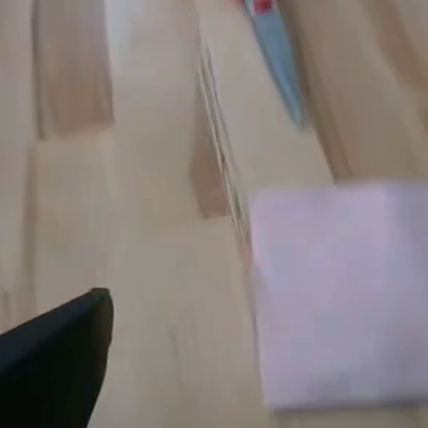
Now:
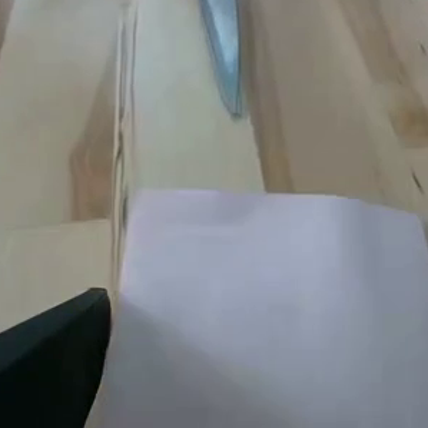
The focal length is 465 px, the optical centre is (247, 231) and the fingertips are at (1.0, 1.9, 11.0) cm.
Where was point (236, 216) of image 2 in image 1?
[322, 206]
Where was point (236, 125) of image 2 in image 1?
[304, 134]
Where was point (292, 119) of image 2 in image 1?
[344, 124]
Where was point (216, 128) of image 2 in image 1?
[289, 138]
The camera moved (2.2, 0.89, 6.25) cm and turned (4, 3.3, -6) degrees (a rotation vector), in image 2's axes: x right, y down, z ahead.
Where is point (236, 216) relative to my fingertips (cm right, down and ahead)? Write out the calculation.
Same point in image 1: (322, 206)
Lens distortion: small
Without the rotation = (322, 206) rotated by (-4, -3.3, 6) degrees = (295, 245)
Shift in x = 295 - 236 = 59 px
Pixels from centre = 295 - 247 = 48 px
Depth = (focal length · move right - pixels from centre · move ahead) / shift = (465 · 2.2 - 48 · 6.25) / 59 = (1023 - 300) / 59 = 723 / 59 = 12.3 cm
Right of the camera = (x - centre x) · depth / focal length = (236 - 247) · 12.3 / 465 = -0.3 cm
Down from the camera = (y - centre y) · depth / focal length = (216 - 231) · 12.3 / 465 = -0.4 cm
From the fingertips = (right, down, depth) - fingertips = (-0.3, -0.4, 12.3) - (1.0, 1.9, 11.0) = (-1.3, -2.3, 1.3) cm
Between the fingers? no
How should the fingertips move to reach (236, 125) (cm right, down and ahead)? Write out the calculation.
Same point in image 1: (304, 134)
Lens distortion: small
Without the rotation = (304, 134) rotated by (-4, -3.3, 6) degrees = (284, 173)
Shift in x = 284 - 236 = 48 px
Pixels from centre = 284 - 247 = 37 px
Depth = (focal length · move right - pixels from centre · move ahead) / shift = (465 · 2.2 - 37 · 6.25) / 48 = (1023 - 231.25) / 48 = 791.75 / 48 = 16.5 cm
Right of the camera = (x - centre x) · depth / focal length = (236 - 247) · 16.5 / 465 = -0.4 cm
Down from the camera = (y - centre y) · depth / focal length = (125 - 231) · 16.5 / 465 = -3.8 cm
From the fingertips = (right, down, depth) - fingertips = (-0.4, -3.8, 16.5) - (1.0, 1.9, 11.0) = (-1.4, -5.7, 5.5) cm
Between the fingers? no
